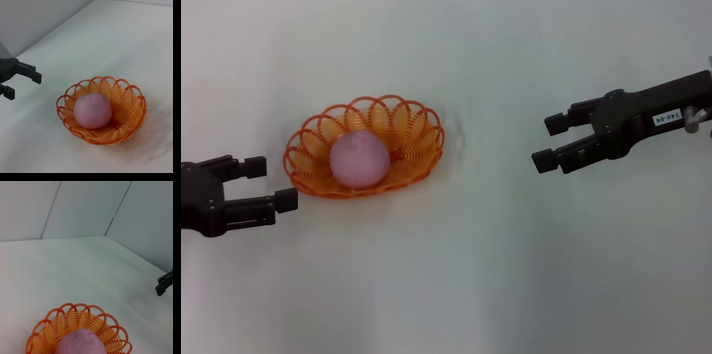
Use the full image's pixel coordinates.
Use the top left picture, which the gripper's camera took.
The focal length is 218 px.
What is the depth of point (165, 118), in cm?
33.1
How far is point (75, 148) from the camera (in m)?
0.38
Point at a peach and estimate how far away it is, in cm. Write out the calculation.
Location: (93, 110)
Opposite edges: (92, 92), (92, 129)
Size in the image = 129 - 92 = 37 px
True size ≈ 6.1 cm
Distance = focal length · true size / size in the image = 218 · 6.1 / 37 = 35.9 cm
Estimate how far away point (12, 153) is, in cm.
44.5
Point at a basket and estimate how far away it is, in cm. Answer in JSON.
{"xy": [131, 115], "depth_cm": 35.1}
